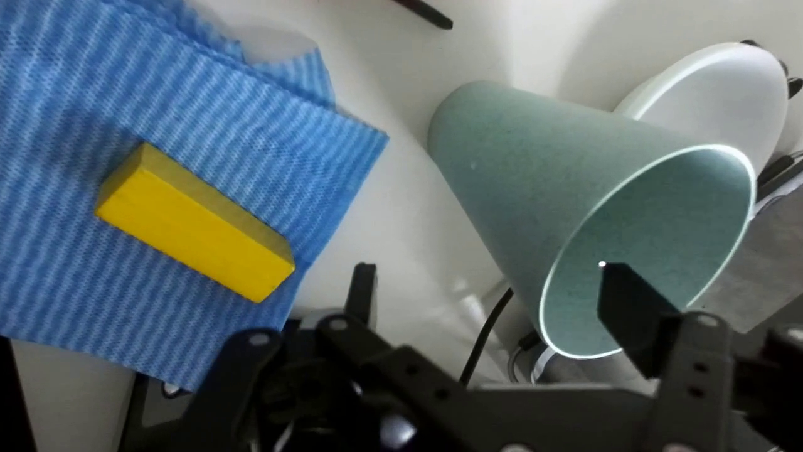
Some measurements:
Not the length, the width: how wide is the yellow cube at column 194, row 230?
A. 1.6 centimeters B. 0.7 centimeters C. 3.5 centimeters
C.
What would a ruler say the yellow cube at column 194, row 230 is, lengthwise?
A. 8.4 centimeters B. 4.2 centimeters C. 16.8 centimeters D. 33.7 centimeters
A.
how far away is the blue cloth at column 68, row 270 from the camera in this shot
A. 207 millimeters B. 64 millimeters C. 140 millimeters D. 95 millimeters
A.
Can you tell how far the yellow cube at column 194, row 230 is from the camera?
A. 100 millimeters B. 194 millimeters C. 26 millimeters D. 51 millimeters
B.
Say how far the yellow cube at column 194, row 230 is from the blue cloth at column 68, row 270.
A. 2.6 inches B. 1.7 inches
A.
